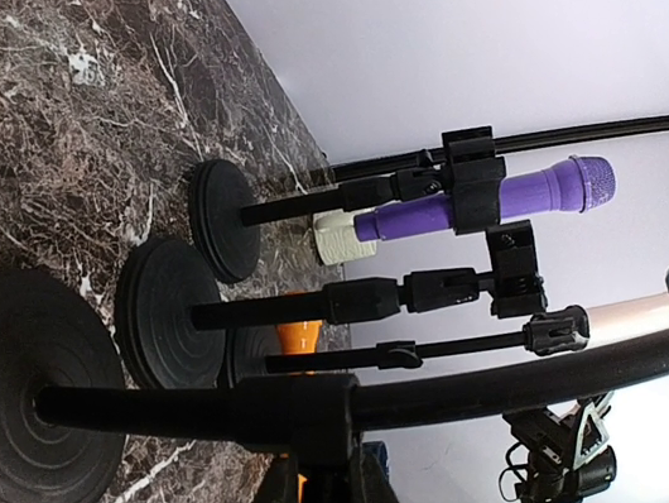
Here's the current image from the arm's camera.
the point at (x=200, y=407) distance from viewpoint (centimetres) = 12
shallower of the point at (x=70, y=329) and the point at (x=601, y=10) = point at (x=70, y=329)
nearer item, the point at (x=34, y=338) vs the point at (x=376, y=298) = point at (x=34, y=338)
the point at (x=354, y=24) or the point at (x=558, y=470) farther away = point at (x=354, y=24)
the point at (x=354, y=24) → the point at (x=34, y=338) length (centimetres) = 56
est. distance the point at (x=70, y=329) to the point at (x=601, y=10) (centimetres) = 77
